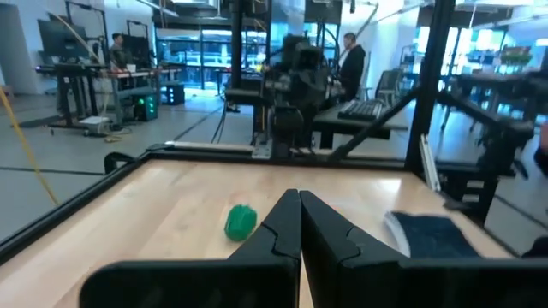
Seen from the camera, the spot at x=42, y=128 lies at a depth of 4001 mm.
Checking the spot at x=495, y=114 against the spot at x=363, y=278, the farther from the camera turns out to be the spot at x=495, y=114.
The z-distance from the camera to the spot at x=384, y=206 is 553 mm.
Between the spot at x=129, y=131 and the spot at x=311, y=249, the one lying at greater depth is the spot at x=129, y=131.
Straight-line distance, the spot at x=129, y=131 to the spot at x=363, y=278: 4234 mm.
